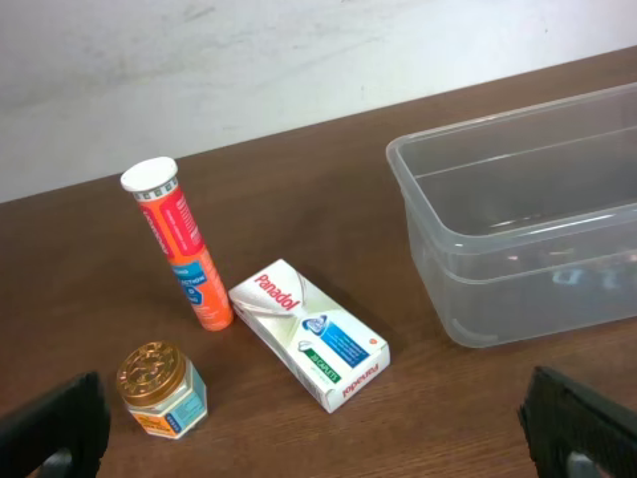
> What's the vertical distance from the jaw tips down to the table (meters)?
0.158 m
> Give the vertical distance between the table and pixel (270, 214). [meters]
0.000 m
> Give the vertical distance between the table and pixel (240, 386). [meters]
0.000 m
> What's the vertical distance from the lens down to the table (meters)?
0.242 m
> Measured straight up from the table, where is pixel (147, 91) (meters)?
0.089 m
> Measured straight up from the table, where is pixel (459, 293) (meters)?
0.059 m
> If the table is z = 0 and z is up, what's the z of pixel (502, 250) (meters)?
0.089 m
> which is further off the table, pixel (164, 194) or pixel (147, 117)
Pixel (164, 194)
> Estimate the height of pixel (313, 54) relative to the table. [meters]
0.086 m
